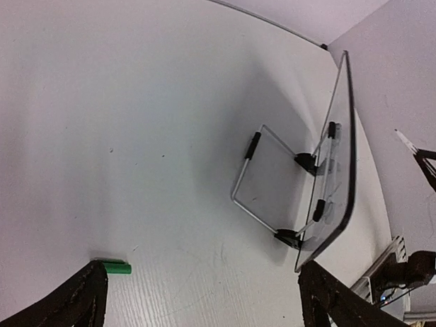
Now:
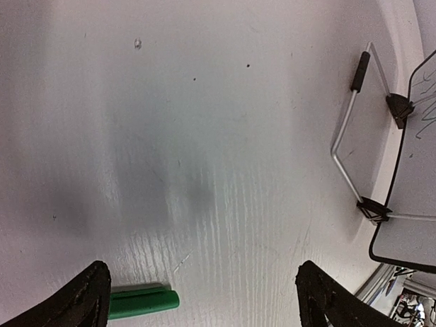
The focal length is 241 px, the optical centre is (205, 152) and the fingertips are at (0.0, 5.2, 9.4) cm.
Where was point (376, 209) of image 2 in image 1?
[291, 235]
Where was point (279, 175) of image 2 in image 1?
[189, 210]
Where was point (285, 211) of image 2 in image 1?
[198, 232]
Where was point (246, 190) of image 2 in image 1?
[165, 216]
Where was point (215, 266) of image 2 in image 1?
[152, 256]
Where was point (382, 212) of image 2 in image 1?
[296, 237]
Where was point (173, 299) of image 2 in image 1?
[127, 268]
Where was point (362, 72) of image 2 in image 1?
[253, 146]
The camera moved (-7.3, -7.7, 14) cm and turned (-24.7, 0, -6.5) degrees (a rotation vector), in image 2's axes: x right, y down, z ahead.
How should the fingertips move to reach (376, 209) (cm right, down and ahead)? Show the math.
Same point in image 1: (291, 235)
Lens distortion: too large to triangulate
Depth by eye: about 21.4 cm
Right of the camera: about 18.7 cm
Down from the camera: about 6.2 cm
Offset = (right, down, depth) - fingertips = (18.7, 6.2, 21.4) - (0.0, 5.2, 9.4) = (18.7, 1.0, 12.0) cm
Would the fingertips close on that exact spot? no
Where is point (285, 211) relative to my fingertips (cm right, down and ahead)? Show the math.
Same point in image 1: (198, 232)
Lens distortion: too large to triangulate
Depth by eye: about 16.9 cm
Right of the camera: about 5.9 cm
Down from the camera: about 4.4 cm
Offset = (right, down, depth) - fingertips = (5.9, 4.4, 16.9) - (0.0, 5.2, 9.4) = (5.9, -0.8, 7.5) cm
Would the fingertips close on that exact spot? no
